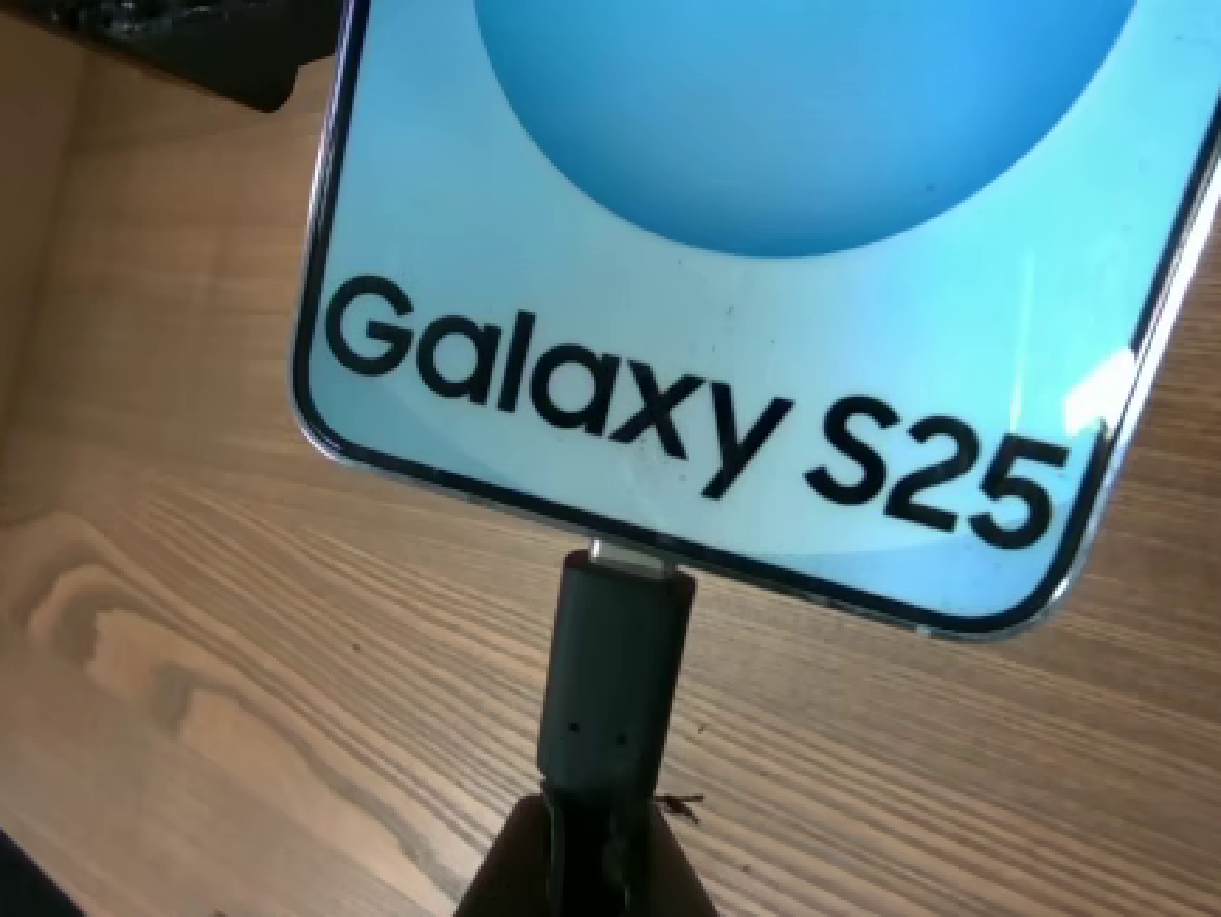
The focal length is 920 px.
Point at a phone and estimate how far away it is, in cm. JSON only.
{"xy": [752, 254], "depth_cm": 6.9}
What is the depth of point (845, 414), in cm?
6.9
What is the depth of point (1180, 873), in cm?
26.3
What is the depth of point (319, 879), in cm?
47.0
